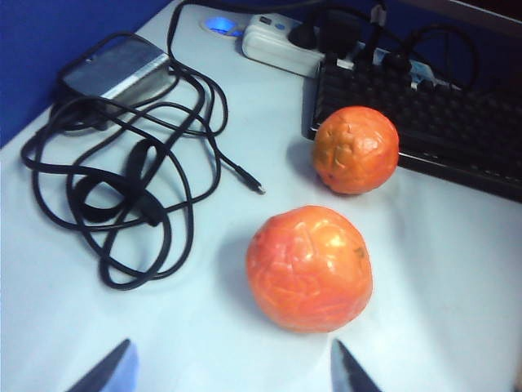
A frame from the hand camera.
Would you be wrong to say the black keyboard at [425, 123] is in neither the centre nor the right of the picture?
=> yes
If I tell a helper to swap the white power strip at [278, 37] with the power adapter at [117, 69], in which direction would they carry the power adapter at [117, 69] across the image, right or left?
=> right
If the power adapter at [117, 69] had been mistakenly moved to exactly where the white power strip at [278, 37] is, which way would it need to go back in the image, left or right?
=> left
